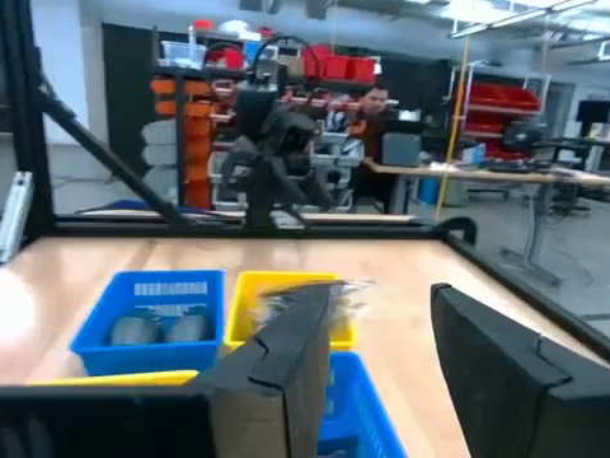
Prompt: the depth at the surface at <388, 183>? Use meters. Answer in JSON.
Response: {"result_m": 2.74}

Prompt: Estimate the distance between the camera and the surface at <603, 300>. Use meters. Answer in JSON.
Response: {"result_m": 2.62}

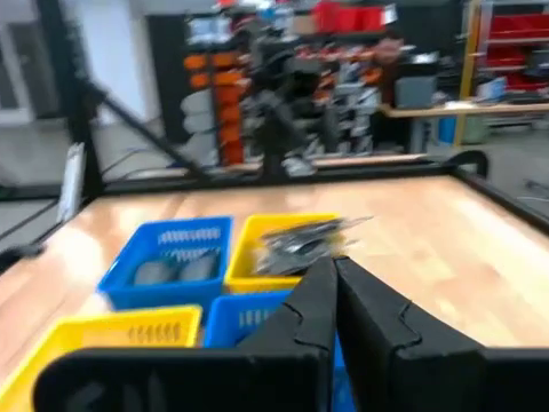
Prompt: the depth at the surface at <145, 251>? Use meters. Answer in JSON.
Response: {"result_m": 0.43}

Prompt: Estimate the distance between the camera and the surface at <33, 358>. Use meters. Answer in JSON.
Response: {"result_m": 0.27}

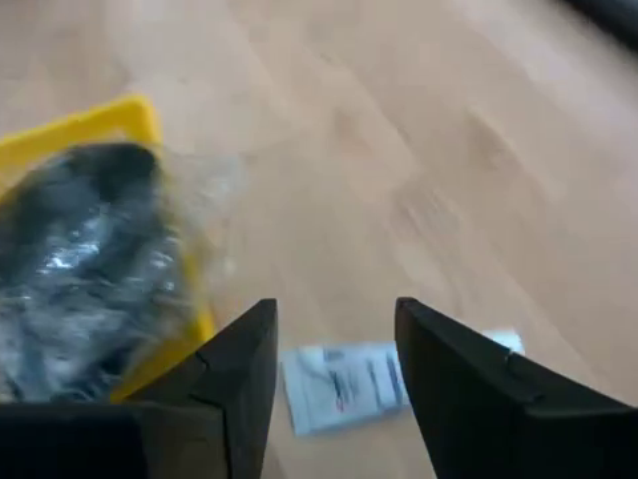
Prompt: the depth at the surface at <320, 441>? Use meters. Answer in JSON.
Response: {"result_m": 0.18}

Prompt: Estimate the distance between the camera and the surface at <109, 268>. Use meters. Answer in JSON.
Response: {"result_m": 0.14}

